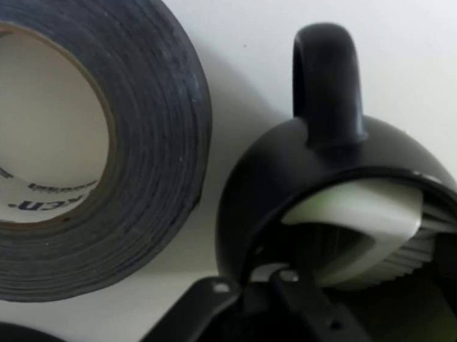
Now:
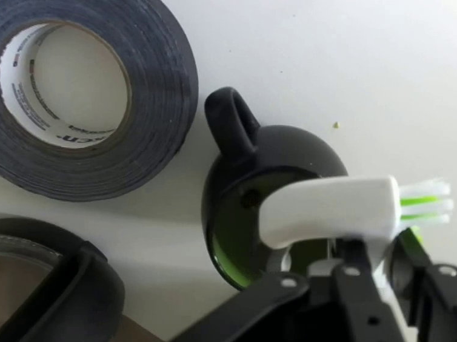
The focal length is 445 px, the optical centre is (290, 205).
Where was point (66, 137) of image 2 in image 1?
[24, 204]
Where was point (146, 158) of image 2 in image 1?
[150, 220]
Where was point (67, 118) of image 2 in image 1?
[25, 174]
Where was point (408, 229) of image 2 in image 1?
moved
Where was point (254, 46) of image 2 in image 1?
[286, 32]
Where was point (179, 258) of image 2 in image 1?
out of view
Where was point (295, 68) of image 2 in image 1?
hidden
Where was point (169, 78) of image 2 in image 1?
[171, 93]
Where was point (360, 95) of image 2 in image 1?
[441, 84]
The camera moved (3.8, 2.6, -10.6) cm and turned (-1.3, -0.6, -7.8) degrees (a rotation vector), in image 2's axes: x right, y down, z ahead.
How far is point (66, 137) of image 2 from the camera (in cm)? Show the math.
In image 1: (24, 204)
Lens distortion: small
Corrected for the turn = (24, 204) rotated by (1.3, 0.6, 7.8) degrees = (33, 158)
Parallax in x = 33 - 66 = -33 px
Pixels from centre = 33 - 290 = -257 px
Depth = (focal length * move right - pixels from centre * move ahead) / parallax = (445 * 3.8 - (-257) * (-10.6)) / (-33) = (1691 - 2724.2) / (-33) = -1033.2 / (-33) = 31.3 cm
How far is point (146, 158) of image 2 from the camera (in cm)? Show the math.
In image 1: (150, 220)
Lens distortion: small
Corrected for the turn = (150, 220) rotated by (1.3, 0.6, 7.8) degrees = (155, 191)
Parallax in y = 191 - 158 = 33 px
Pixels from centre = 191 - 205 = -14 px
Depth = (focal length * move down - pixels from centre * move ahead) / parallax = (445 * 2.6 - (-14) * (-10.6)) / 33 = (1157 - 148.4) / 33 = 1008.6 / 33 = 30.6 cm
